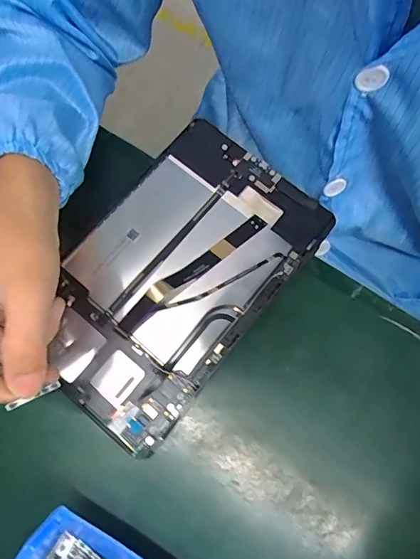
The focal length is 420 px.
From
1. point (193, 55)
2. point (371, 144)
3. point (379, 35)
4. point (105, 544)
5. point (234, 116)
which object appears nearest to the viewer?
point (379, 35)

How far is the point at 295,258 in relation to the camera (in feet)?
1.104

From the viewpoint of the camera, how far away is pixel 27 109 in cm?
28.7

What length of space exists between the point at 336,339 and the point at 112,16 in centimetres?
31.5

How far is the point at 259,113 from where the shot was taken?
351 mm

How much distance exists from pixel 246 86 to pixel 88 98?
126mm

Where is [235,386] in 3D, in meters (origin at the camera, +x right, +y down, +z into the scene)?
(0.020, 0.084, 0.333)

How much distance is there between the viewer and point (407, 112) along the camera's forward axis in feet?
0.886

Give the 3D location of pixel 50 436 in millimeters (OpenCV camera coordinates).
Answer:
(-129, 128, 345)

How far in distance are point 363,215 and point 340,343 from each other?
124mm

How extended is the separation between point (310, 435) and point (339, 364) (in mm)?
60

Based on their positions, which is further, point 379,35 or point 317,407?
point 317,407

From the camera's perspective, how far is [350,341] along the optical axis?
34.4 centimetres

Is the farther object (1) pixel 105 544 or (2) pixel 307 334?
(2) pixel 307 334

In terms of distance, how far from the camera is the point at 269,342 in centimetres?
33.9

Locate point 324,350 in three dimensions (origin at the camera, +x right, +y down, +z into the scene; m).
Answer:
(0.092, 0.058, 0.341)

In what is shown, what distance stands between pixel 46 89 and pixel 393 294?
1.328ft

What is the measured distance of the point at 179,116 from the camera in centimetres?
98.9

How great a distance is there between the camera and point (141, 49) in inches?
15.25

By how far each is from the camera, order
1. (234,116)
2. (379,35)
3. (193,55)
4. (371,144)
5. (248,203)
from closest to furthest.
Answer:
1. (379,35)
2. (371,144)
3. (248,203)
4. (234,116)
5. (193,55)

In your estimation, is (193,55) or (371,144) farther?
(193,55)

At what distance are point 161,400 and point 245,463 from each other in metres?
0.081

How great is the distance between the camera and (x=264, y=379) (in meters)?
0.336
